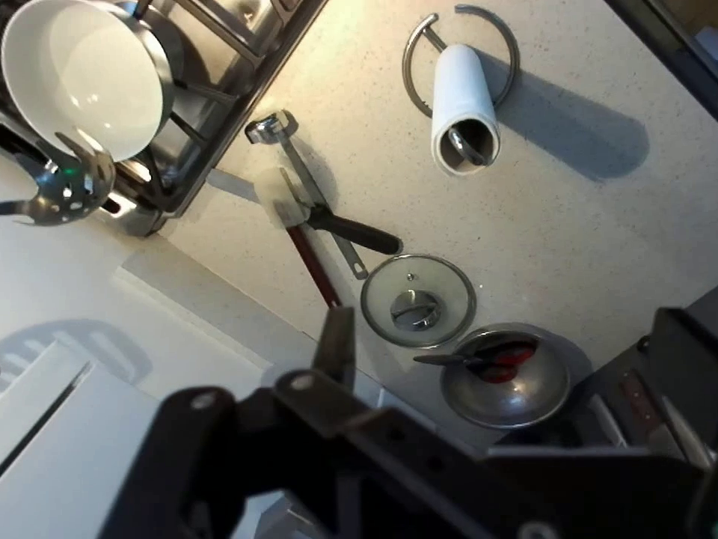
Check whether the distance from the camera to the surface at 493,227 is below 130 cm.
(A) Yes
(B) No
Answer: A
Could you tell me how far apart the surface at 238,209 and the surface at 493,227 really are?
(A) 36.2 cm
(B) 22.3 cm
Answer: A
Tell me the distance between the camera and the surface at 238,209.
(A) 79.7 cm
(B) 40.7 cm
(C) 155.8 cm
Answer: A
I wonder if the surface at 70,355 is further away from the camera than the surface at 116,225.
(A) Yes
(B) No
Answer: B
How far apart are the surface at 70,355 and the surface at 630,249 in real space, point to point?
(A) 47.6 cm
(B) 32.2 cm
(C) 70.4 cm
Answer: C
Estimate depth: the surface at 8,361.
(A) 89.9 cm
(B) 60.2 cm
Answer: B
